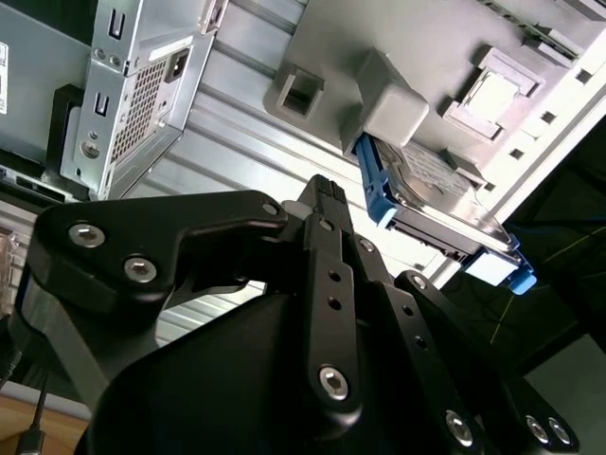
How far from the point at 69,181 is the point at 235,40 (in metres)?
0.188

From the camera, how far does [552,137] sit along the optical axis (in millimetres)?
350

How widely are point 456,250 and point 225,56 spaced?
248 millimetres

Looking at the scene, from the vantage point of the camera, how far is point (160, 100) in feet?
0.965

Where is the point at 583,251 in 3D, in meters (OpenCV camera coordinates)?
(1.060, 0.097, 1.392)

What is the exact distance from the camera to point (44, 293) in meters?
0.071

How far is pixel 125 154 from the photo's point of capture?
10.60 inches

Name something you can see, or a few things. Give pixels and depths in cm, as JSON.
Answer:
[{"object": "disk", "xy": [445, 193], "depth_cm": 26.1}, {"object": "grey holder", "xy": [390, 110], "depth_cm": 19.9}]

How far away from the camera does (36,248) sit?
0.069 meters

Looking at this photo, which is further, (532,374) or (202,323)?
(532,374)

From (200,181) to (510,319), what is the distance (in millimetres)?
1626

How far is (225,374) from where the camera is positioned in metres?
0.066

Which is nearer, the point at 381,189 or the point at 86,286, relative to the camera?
the point at 86,286

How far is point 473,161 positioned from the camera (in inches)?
14.08

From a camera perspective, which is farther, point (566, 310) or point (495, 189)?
point (566, 310)

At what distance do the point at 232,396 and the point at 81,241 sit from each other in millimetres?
41

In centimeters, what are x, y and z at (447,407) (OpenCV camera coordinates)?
(2.8, 3.4, 7.0)

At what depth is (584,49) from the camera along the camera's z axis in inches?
11.82
